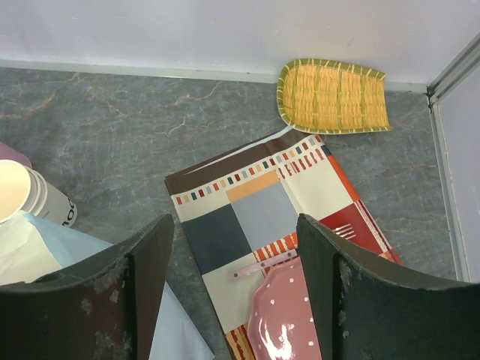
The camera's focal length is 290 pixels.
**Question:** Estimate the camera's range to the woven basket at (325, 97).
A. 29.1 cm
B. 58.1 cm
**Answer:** B

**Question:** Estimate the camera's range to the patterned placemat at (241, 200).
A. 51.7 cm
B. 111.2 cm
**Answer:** A

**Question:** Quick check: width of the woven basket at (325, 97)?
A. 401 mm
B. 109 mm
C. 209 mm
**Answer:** C

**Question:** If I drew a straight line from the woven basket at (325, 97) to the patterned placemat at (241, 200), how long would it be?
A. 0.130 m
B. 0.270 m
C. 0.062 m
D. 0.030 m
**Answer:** B

